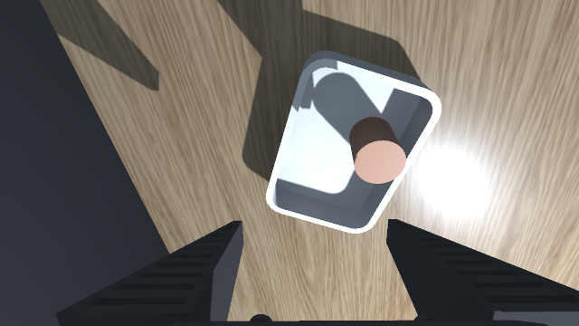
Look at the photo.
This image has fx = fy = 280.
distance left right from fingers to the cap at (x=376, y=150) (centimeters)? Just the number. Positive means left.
-3.1
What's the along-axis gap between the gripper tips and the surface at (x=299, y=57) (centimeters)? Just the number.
4.7
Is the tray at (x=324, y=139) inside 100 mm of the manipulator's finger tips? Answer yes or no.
Yes.
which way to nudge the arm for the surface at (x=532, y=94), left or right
right
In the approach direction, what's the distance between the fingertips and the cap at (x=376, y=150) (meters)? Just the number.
0.019
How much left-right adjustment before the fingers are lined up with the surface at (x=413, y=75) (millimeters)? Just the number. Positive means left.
-56
